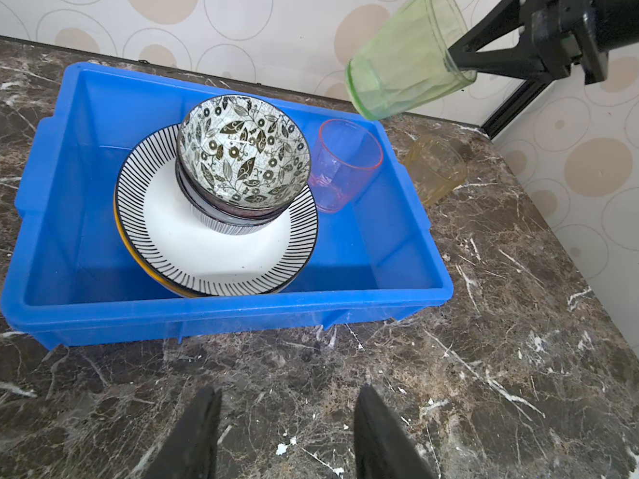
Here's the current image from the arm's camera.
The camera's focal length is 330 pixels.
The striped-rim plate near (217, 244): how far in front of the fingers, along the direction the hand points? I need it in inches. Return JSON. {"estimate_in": 9}
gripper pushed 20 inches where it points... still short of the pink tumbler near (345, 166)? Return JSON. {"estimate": false}
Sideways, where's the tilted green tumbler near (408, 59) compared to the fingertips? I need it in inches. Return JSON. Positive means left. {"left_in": -4}
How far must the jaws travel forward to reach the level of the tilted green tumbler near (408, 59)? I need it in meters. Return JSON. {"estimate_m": 0.24}
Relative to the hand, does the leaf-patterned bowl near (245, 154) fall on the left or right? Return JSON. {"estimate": "left"}
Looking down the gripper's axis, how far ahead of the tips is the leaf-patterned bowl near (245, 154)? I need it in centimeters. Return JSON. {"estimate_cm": 27}
